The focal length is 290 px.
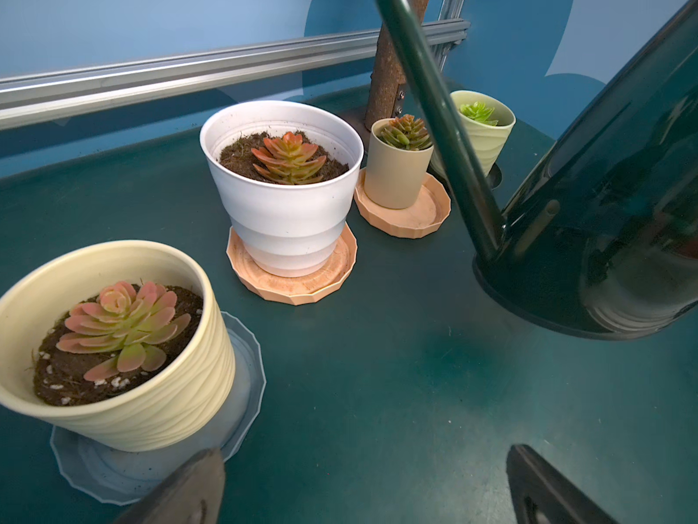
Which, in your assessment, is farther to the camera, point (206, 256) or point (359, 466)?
point (206, 256)

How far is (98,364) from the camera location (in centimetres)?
17.6

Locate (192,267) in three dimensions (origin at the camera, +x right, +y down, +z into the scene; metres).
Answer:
(-0.098, 0.004, 0.191)

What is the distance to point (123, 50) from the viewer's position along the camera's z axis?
1.242 feet

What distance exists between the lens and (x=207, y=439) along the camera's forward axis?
213mm

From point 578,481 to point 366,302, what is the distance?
9.35 inches

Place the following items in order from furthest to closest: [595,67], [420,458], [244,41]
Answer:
[595,67] → [244,41] → [420,458]

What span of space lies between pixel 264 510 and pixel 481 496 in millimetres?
165

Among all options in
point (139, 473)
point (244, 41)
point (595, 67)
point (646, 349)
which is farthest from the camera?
point (595, 67)

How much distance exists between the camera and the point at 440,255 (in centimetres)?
36.9

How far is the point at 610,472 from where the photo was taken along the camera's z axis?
23.6 centimetres

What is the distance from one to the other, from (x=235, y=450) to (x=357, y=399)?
0.099 metres

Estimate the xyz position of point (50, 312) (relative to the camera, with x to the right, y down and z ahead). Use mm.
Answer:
(-172, 28, 180)

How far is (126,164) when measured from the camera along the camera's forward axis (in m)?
0.396

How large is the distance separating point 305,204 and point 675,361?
1.476 ft

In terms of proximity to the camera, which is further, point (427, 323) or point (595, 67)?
point (595, 67)

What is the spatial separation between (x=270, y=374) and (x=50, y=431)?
0.151 meters

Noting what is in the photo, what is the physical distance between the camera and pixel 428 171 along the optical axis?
1.562 feet

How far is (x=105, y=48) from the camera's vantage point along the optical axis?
0.367m

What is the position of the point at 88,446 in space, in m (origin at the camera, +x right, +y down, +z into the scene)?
(-0.178, 0.119, 0.206)

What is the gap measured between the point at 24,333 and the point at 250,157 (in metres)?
0.182

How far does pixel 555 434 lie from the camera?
0.819 ft

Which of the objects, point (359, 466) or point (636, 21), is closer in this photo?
point (359, 466)
